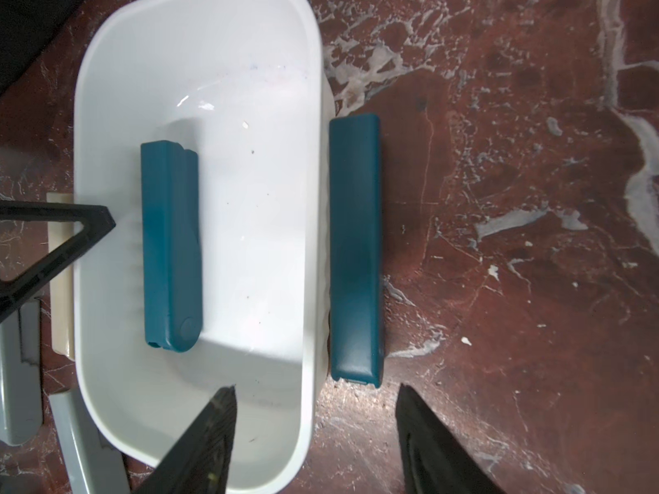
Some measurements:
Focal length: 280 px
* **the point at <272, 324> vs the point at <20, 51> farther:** the point at <20, 51>
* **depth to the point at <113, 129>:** 181 mm
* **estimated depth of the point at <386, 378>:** 181 mm
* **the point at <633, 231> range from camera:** 143 mm
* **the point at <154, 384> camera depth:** 195 mm
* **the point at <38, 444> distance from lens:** 303 mm
